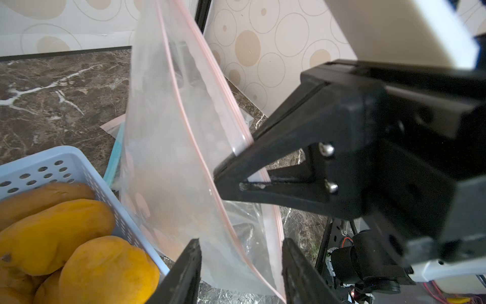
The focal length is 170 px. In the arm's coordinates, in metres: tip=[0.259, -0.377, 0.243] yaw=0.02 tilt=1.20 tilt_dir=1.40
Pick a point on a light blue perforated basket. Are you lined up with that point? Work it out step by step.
Light blue perforated basket: pixel (61, 164)
Spot straight below the gripper: (174, 281)
Offset right in the image ≈ -0.176 m
Offset up in the image ≈ 0.107 m
Image right, in the arm's axes = (cos(yaw), sin(yaw)) = (cos(0.02), sin(0.02)) = (1.000, 0.020)
Image up, in the arm's axes = (-sin(yaw), cos(yaw)) = (-0.020, 1.000)
Move = offset right · image right + offset up · image up = -0.176 · (1.000, 0.020) + 0.107 · (-0.020, 1.000) = (-0.178, 0.103) m
Target = tip + move = (0.259, -0.377) + (-0.178, 0.103) = (0.081, -0.274) m
Distance to move = √((-0.178)² + 0.103²) = 0.206 m
Lined up (within 0.02 m)? 0.206 ≥ 0.02, so no
